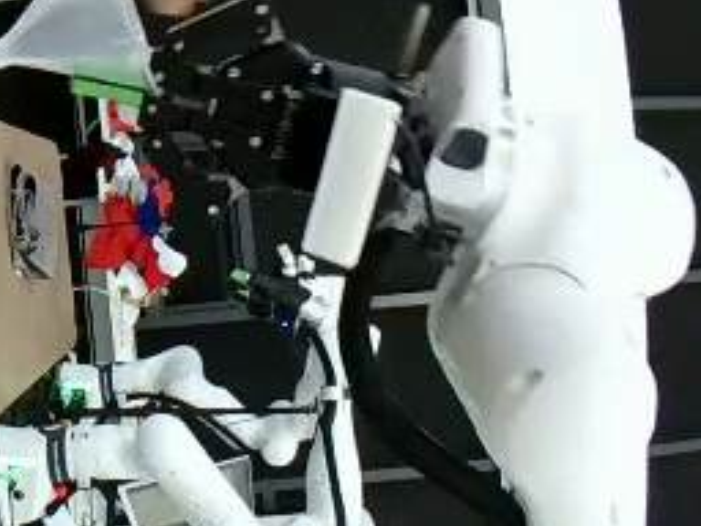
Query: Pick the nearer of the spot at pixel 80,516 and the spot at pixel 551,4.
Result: the spot at pixel 80,516
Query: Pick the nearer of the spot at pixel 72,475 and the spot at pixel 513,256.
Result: the spot at pixel 513,256
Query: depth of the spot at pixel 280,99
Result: 51.2 centimeters
